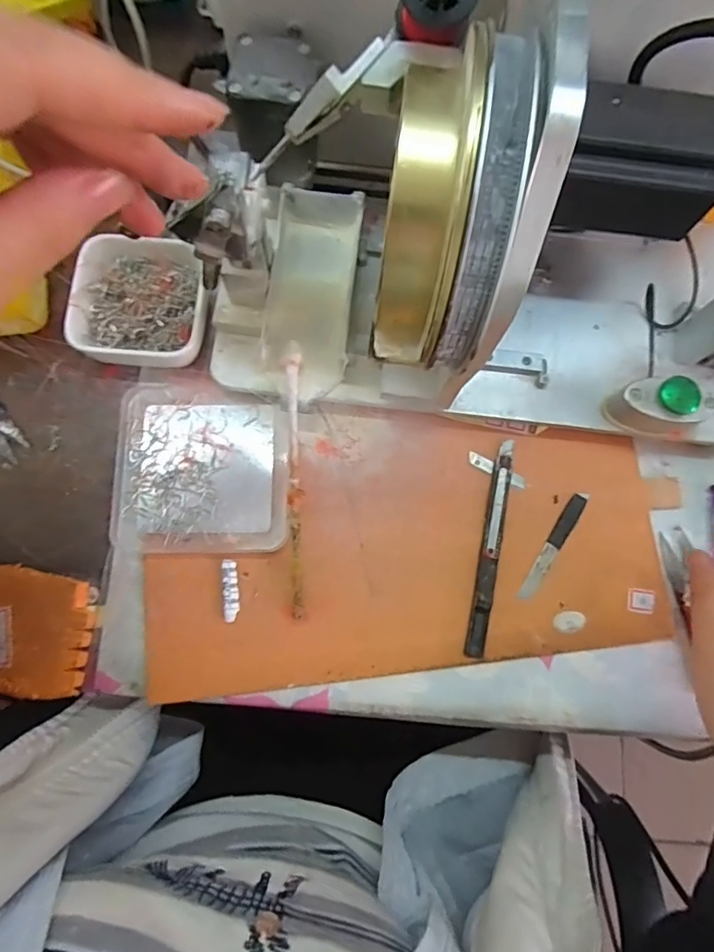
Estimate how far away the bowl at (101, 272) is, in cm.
34.5
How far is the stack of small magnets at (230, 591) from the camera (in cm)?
31.7
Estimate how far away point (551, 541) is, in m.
0.330
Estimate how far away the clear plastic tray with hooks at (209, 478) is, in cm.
32.9
